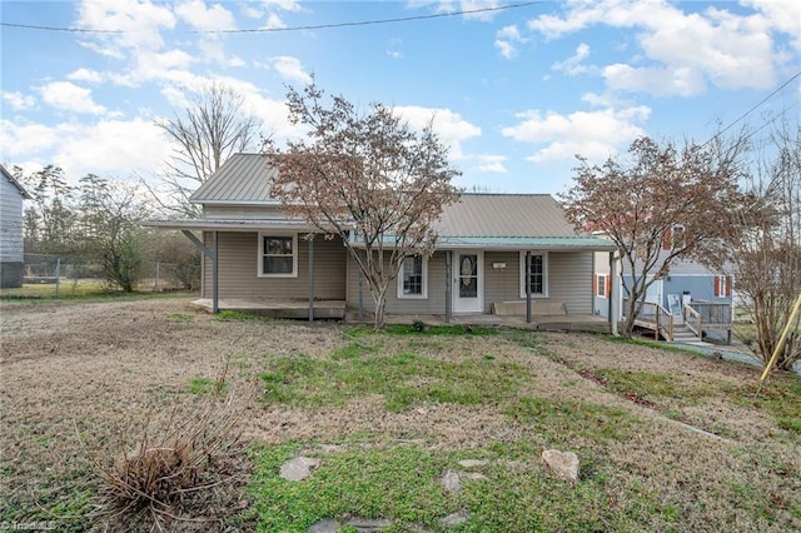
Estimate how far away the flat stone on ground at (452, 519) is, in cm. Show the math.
Endpoints: (440, 524), (469, 514)
Actual size ≈ 19.3 cm
Size in pixels = √((469 − 440)² + (524 − 514)²) = 31 px
Focal length ≈ 400 px
Depth = focal length × actual size / size in pixels = 400 × 19.3 / 31 = 249.0 cm
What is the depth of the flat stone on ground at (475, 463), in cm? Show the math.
Endpoints: (458, 463), (489, 461)
Actual size ≈ 24.1 cm
Size in pixels = √((489 − 458)² + (463 − 461)²) = 31 px
Depth = focal length × actual size / size in pixels = 400 × 24.1 / 31 = 311.0 cm
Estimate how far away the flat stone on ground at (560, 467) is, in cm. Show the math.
Endpoints: (542, 461), (579, 461)
Actual size ≈ 28.0 cm
Size in pixels = 579 − 542 = 37 px
Depth = focal length × actual size / size in pixels = 400 × 28.0 / 37 = 302.7 cm
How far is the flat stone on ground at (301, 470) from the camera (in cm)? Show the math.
Endpoints: (279, 475), (319, 461)
Actual size ≈ 31.5 cm
Size in pixels = √((319 − 279)² + (475 − 461)²) = 42 px
Depth = focal length × actual size / size in pixels = 400 × 31.5 / 42 = 300.0 cm
